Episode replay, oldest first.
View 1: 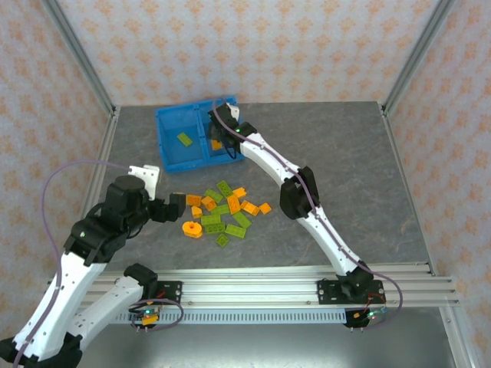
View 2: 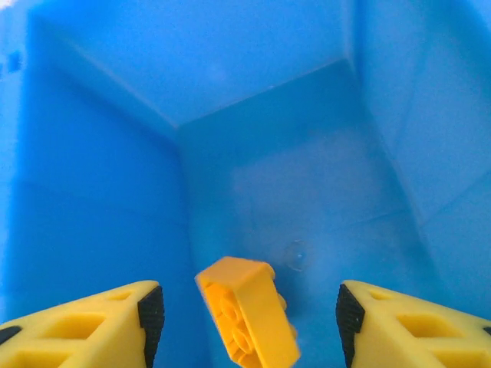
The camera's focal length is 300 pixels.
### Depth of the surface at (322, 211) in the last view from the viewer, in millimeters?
The distance between the lens and the surface at (322, 211) in the last view is 166 mm.

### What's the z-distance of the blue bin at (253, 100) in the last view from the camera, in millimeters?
The depth of the blue bin at (253, 100) in the last view is 201 mm.

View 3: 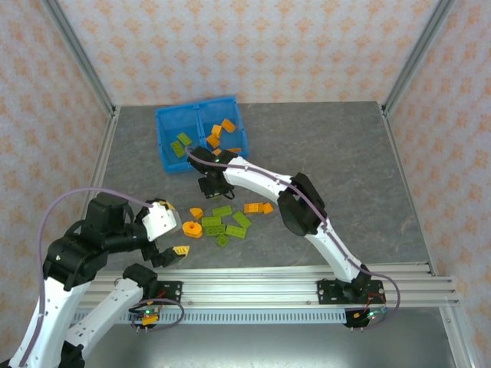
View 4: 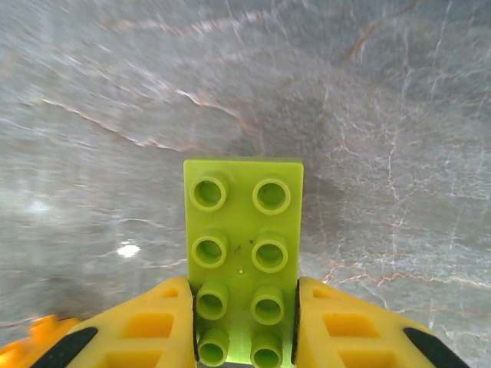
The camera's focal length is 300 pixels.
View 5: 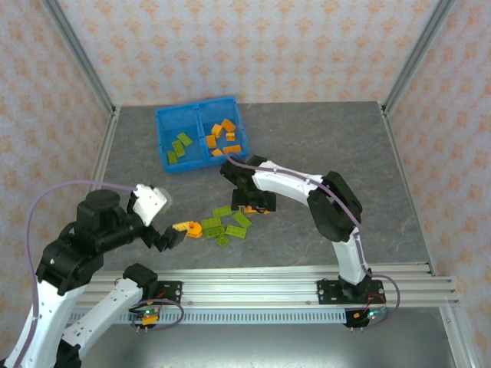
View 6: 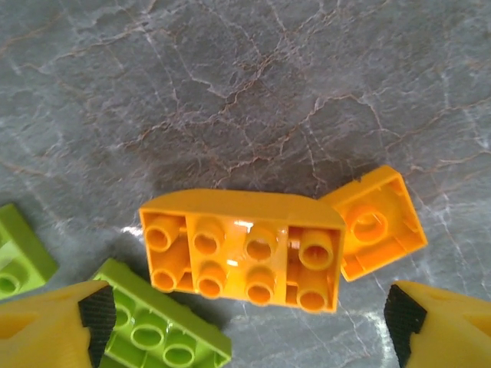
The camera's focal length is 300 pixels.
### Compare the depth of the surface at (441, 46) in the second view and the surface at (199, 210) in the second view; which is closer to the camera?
Weighing the surface at (441, 46) in the second view against the surface at (199, 210) in the second view for camera distance, the nearer is the surface at (441, 46) in the second view.

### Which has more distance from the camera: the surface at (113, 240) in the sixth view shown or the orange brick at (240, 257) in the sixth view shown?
Of the orange brick at (240, 257) in the sixth view shown and the surface at (113, 240) in the sixth view shown, the one sitting further away is the surface at (113, 240) in the sixth view shown.

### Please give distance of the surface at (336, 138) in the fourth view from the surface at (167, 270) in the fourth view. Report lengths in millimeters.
Taking depth into account, the surface at (336, 138) in the fourth view and the surface at (167, 270) in the fourth view are 85 mm apart.

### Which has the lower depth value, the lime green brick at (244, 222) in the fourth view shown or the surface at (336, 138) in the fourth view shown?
Comparing how far the lime green brick at (244, 222) in the fourth view shown and the surface at (336, 138) in the fourth view shown are from the camera, the nearer is the lime green brick at (244, 222) in the fourth view shown.

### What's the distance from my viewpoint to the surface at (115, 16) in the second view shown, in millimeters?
Relative to the camera, the surface at (115, 16) in the second view shown sits at a depth of 131 mm.

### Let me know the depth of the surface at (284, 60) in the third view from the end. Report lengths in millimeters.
The surface at (284, 60) in the third view from the end appears at a camera distance of 106 mm.

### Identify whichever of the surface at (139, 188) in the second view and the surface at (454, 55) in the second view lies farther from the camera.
For the surface at (139, 188) in the second view versus the surface at (454, 55) in the second view, the deeper object is the surface at (139, 188) in the second view.

